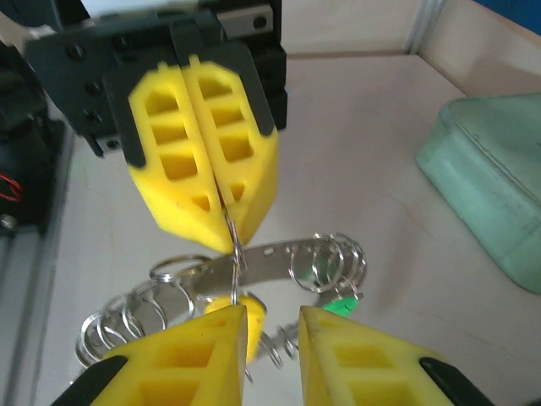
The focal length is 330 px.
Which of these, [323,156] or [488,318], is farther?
[323,156]

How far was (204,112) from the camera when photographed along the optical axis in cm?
11.4

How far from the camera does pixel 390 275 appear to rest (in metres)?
0.362

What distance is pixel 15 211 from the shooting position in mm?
365

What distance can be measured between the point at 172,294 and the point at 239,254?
0.089 ft

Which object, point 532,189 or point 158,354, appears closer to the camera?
point 158,354

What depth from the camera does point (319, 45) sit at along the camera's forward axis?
2.414 ft

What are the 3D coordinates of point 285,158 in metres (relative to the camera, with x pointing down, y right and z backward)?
(-0.064, 0.023, -0.477)

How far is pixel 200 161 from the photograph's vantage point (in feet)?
0.353

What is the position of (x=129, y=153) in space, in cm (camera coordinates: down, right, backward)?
(-1.6, -4.5, -10.6)

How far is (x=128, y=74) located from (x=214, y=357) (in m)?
0.100

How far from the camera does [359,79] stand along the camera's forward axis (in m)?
0.654

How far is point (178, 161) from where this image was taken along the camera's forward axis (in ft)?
0.362

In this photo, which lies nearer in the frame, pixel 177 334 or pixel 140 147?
pixel 177 334

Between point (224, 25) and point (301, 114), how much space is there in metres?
0.424

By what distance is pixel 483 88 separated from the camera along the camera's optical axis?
2.157ft

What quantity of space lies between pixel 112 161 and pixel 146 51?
1.166 feet
